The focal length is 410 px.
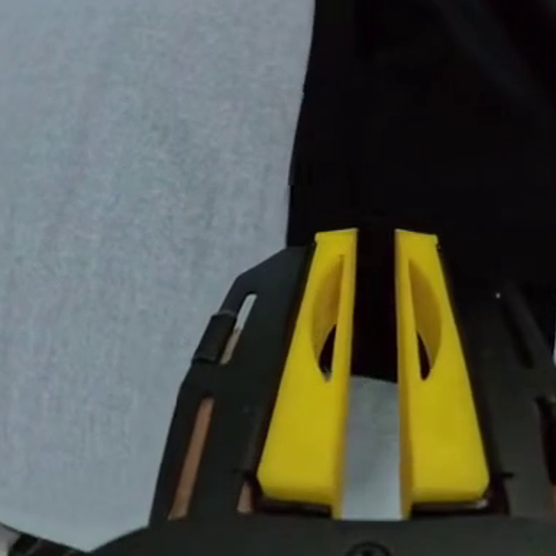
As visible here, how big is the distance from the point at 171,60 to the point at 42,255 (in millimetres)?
128

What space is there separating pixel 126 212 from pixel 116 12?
0.132 metres

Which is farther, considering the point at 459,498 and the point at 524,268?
the point at 524,268

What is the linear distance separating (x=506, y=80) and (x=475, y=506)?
0.213 meters

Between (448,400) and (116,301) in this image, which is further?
(116,301)

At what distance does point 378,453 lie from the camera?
0.607 ft

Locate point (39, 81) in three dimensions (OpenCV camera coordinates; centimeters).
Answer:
(-15.5, -11.6, 21.8)

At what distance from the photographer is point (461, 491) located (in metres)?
0.059

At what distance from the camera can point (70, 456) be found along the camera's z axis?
20.2 centimetres

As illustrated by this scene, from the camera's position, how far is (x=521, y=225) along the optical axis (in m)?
0.176

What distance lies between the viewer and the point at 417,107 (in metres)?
0.189

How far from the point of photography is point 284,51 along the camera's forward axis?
20.2 cm

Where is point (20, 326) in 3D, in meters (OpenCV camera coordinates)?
(-0.145, 0.029, 0.208)

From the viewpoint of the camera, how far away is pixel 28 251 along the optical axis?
210 millimetres

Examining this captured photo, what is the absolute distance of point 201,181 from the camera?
0.201 meters

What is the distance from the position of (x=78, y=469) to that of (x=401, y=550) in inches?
8.27

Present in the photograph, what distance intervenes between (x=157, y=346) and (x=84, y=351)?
0.042 m

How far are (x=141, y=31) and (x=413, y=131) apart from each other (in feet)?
0.561

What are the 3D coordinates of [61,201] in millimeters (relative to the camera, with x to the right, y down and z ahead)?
(-121, -39, 209)

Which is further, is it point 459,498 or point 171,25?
point 171,25

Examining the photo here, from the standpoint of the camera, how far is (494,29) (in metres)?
0.187
